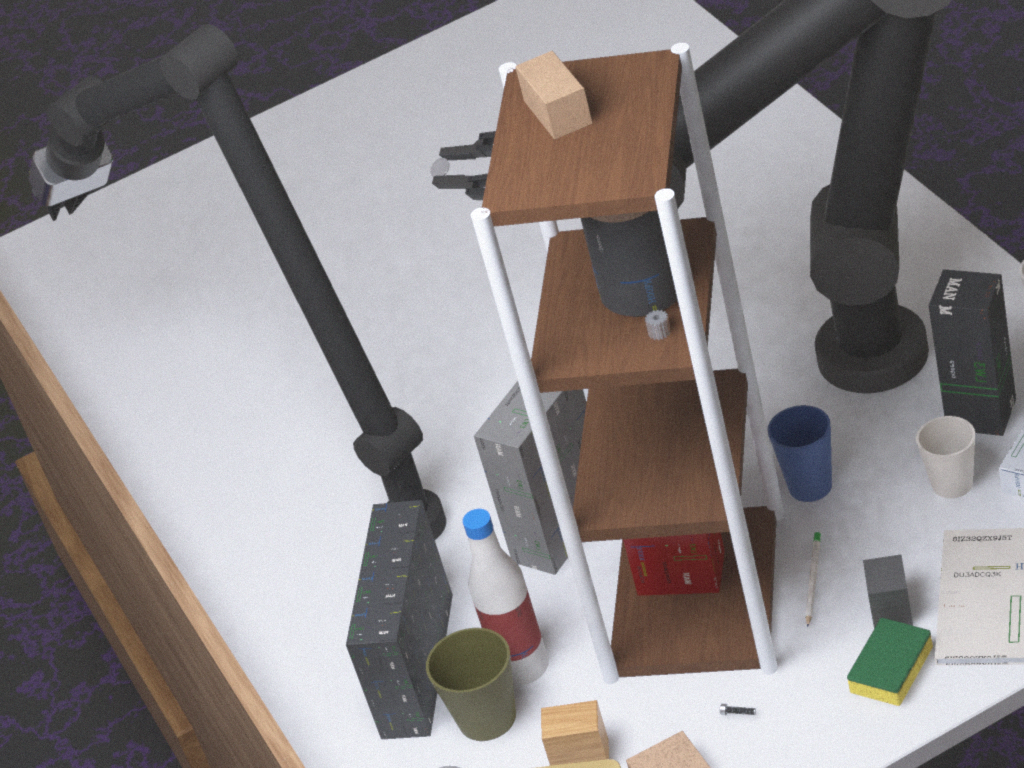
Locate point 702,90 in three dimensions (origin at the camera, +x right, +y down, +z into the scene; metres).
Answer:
(0.203, -0.313, 2.793)

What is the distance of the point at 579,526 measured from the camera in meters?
2.710

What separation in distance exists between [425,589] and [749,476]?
16.58 inches

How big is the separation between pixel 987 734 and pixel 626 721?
0.959 metres

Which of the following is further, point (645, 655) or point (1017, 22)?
point (1017, 22)

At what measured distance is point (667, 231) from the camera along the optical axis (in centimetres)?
241.4

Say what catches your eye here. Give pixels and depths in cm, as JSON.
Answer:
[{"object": "cup", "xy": [475, 681], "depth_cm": 285.7}]

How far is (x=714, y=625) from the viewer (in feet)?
9.374

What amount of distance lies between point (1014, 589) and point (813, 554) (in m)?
0.232

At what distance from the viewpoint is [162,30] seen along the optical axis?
542.4 centimetres

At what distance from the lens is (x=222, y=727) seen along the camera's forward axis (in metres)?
3.111

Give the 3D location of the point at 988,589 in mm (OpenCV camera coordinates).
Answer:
(513, 221, 2818)

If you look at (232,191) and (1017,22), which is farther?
(1017,22)

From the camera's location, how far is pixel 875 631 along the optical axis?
2787 millimetres

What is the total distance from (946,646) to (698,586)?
0.936 feet

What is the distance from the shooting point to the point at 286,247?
283.9 centimetres

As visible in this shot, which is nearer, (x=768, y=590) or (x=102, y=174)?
(x=768, y=590)

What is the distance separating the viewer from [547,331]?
8.600ft
